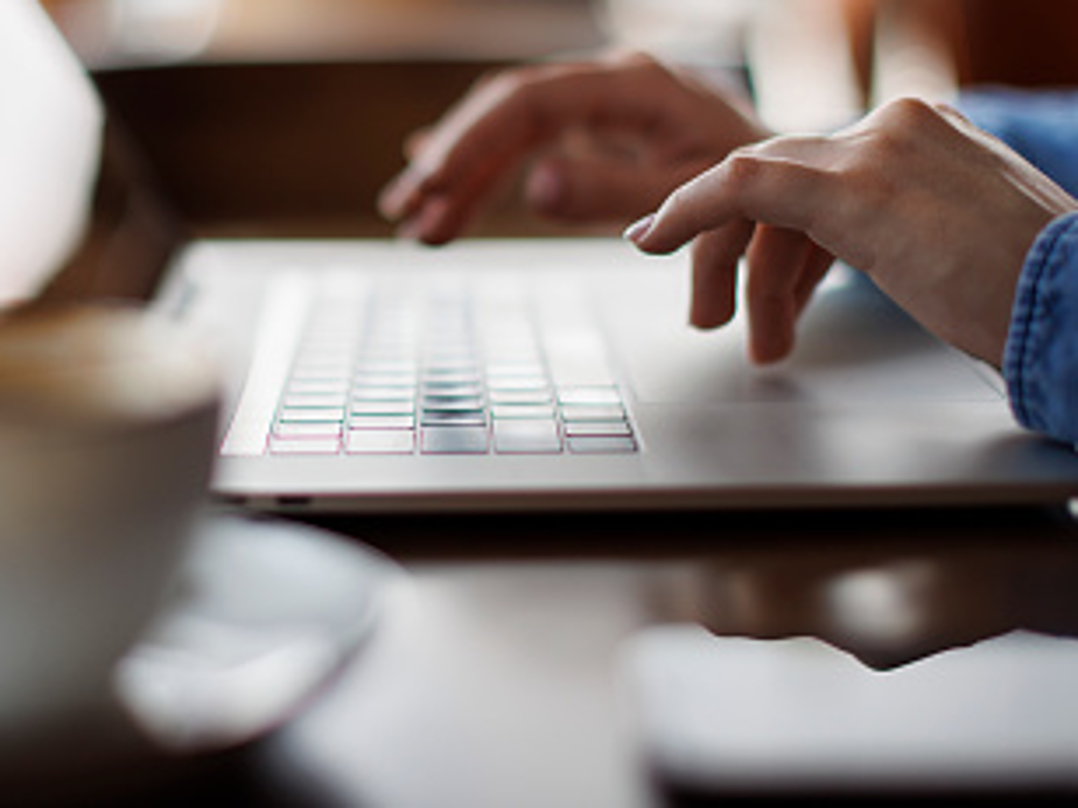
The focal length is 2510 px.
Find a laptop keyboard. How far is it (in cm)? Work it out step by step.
Pixel: (449, 376)
Edges: (288, 372), (617, 379)
Apparent span = sqrt((617 - 288)^2 + (379 - 372)^2) = 329 px
Physical span: about 8.7 cm
Depth = focal length * physical span / apparent span = 2510 * 8.7 / 329 = 66.4 cm
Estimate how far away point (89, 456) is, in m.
0.436
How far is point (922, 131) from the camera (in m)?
0.645
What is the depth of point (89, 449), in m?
0.435
